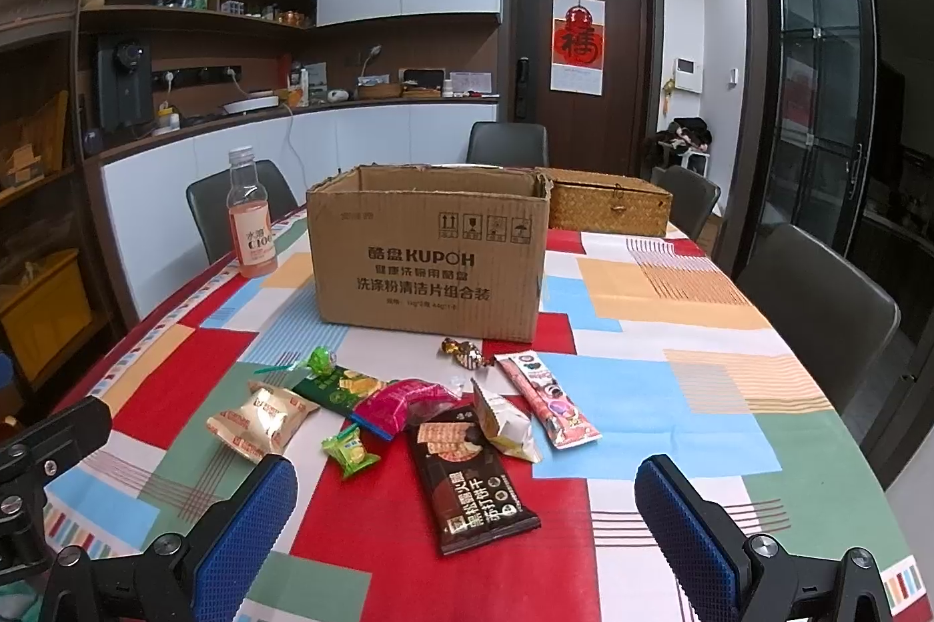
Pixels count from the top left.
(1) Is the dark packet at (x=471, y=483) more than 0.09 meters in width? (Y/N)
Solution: N
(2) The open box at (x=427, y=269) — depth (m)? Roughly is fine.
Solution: Somewhere near 0.38 meters.
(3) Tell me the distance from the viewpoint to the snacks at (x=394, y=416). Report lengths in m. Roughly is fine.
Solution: Roughly 0.27 meters from the viewpoint.
